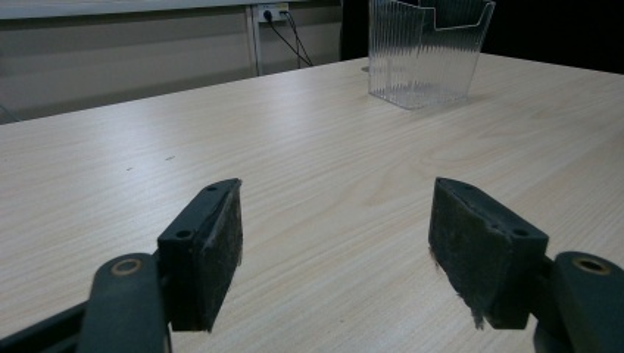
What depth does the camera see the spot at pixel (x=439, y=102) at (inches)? Approx. 15 inches
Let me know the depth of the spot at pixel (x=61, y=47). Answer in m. Approx. 1.18 meters
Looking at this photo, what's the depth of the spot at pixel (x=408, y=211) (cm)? Approx. 21 centimeters
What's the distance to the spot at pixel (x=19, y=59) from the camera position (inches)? Approx. 45 inches
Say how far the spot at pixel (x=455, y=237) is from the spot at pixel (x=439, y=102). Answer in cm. Approx. 32 centimeters
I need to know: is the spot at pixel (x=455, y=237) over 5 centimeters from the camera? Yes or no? Yes
